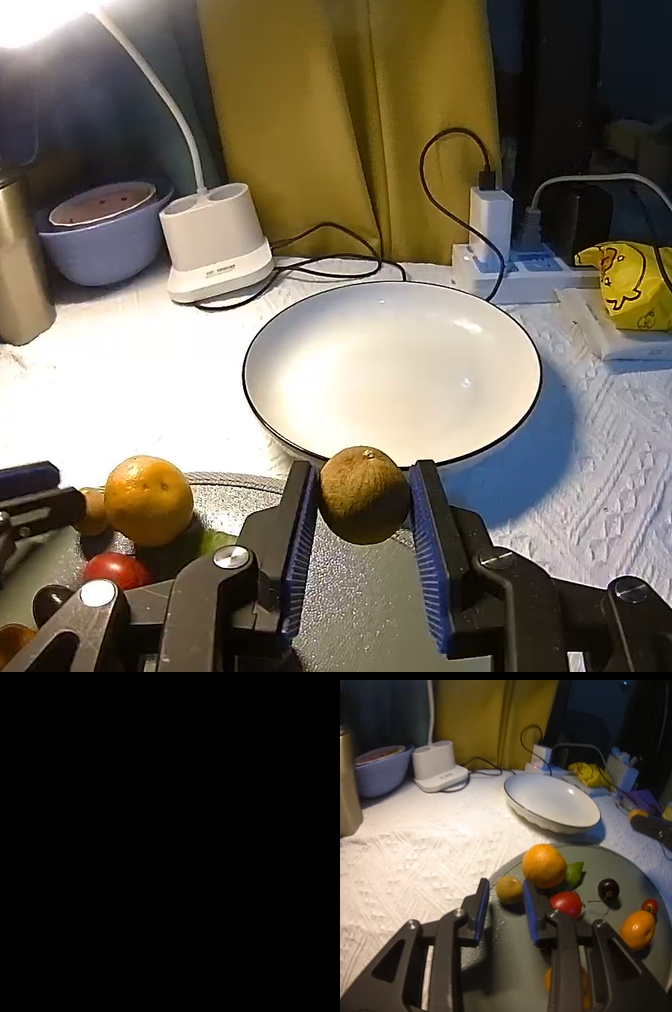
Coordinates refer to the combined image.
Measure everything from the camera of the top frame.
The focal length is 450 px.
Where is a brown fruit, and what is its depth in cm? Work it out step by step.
Pixel: (364, 493)
Edge pixels: (318, 495), (409, 495)
Span in pixels = 409 - 318 = 91 px
True span ≈ 2.3 cm
Depth = focal length · true span / span in pixels = 450 · 2.3 / 91 = 11.4 cm
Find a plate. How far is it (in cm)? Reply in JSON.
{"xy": [296, 324], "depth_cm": 31.1}
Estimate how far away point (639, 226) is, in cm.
32.0
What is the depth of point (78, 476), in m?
0.226
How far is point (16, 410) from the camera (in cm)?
26.9
